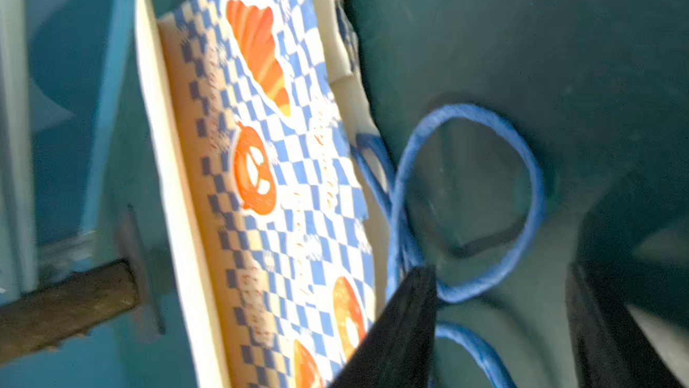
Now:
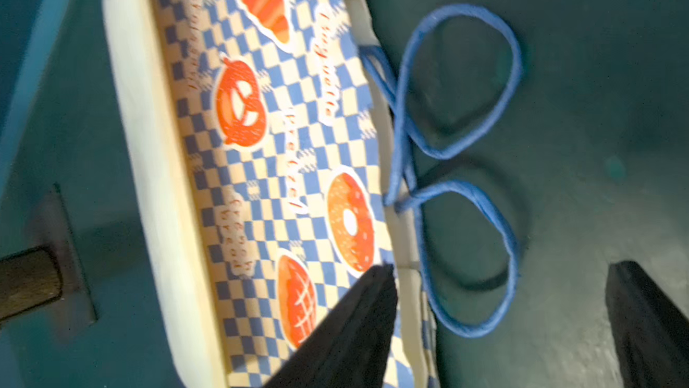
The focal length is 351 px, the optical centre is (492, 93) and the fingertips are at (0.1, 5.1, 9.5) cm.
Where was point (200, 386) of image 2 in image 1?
out of view
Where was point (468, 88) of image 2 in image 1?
[480, 206]
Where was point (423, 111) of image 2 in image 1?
[429, 223]
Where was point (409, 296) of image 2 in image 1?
out of view
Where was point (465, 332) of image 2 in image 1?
out of view
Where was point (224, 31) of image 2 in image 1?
[236, 94]
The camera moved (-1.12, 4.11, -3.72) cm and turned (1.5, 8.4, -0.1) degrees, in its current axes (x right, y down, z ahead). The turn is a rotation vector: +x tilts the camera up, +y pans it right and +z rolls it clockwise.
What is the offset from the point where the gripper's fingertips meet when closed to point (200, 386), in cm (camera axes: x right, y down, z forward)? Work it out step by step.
Same point in image 1: out of view, so can't triangulate
Depth by eye ~ 22.0 cm
Right of the camera ~ -18.4 cm
Down from the camera ~ 17.2 cm
Offset = (right, down, depth) - fingertips = (-18.4, 17.2, 22.0) - (0.1, 5.1, 9.5) = (-18.5, 12.1, 12.5) cm
Would closing now pinch that exact spot? no
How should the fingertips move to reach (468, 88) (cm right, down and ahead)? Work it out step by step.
Same point in image 1: (480, 206)
Lens distortion: small
With the camera's turn undone = (480, 206) rotated by (-1.5, -8.4, 0.1) degrees = (427, 218)
Disparity in y = 218 - 88 = 130 px
Pixels from centre = 218 - 93 = 125 px
Depth = (focal length * move down - pixels from centre * move ahead) / disparity = (351 * 4.11 - 125 * (-3.72)) / 130 = (1442.61 - (-465)) / 130 = 1907.61 / 130 = 14.7 cm
Right of the camera = (x - centre x) * depth / focal length = (468 - 492) * 14.7 / 351 = -1.0 cm
Down from the camera = (y - centre y) * depth / focal length = (88 - 93) * 14.7 / 351 = -0.2 cm
Offset = (right, down, depth) - fingertips = (-1.0, -0.2, 14.7) - (0.1, 5.1, 9.5) = (-1.1, -5.3, 5.2) cm
Would closing now pinch that exact spot? no
